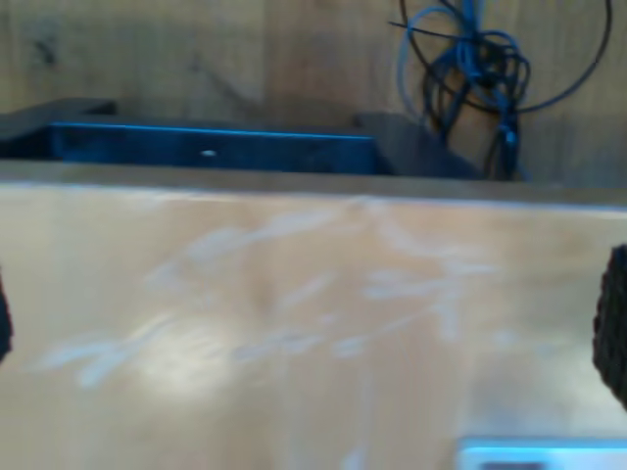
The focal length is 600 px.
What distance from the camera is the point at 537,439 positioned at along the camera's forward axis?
0.287 m

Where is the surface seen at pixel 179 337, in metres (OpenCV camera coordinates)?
(-0.063, 0.047, 0.267)

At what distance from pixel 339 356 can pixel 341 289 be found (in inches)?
1.29

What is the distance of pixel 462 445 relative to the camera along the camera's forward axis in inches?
11.27

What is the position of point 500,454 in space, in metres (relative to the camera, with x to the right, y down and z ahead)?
(0.086, 0.106, 0.287)

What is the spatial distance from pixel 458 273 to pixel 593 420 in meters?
0.101

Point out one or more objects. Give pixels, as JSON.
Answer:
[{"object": "blue-edged box", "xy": [212, 148]}]

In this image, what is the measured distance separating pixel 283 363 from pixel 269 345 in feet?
0.036

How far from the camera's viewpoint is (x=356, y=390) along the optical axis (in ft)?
0.908

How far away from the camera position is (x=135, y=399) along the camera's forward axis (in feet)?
0.902

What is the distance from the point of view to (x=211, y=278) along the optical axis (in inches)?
10.25

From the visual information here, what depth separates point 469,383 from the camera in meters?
0.278

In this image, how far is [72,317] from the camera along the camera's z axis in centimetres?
26.3

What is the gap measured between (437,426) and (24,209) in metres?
0.207

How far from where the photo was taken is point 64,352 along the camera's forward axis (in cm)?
26.7
